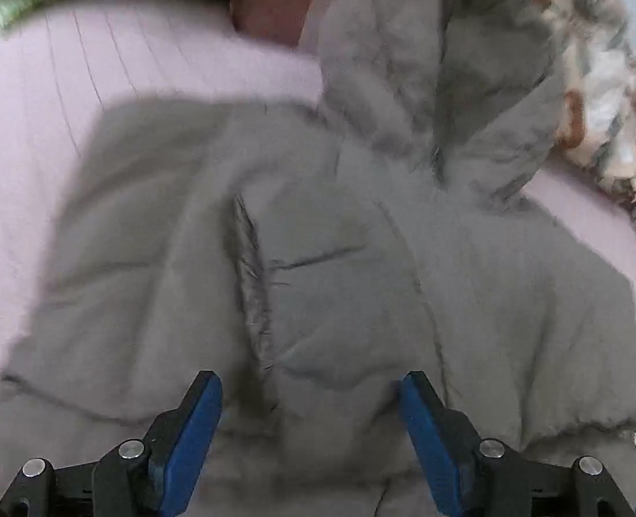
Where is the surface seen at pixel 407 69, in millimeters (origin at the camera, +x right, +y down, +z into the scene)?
(69, -147, 242)

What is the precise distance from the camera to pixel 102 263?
13.2 centimetres

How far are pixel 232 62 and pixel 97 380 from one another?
34.3cm

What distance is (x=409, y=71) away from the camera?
9.57 inches

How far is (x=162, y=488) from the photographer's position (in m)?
0.059

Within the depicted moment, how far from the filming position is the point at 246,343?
0.490ft

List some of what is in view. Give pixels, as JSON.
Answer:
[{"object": "grey quilted hooded jacket", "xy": [315, 257]}]

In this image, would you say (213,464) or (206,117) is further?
(206,117)

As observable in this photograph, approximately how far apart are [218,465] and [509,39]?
463mm

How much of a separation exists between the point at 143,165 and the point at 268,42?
0.333 m

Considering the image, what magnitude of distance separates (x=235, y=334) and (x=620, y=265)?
0.597 m

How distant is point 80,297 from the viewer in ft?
0.405

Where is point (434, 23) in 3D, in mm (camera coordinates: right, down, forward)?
(91, -186, 225)

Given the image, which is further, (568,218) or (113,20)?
(568,218)

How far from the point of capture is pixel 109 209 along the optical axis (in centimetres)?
14.2

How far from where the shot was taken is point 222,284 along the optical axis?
0.505 ft

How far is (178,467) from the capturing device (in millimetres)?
67

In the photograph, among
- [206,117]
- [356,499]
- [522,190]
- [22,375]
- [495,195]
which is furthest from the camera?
[522,190]
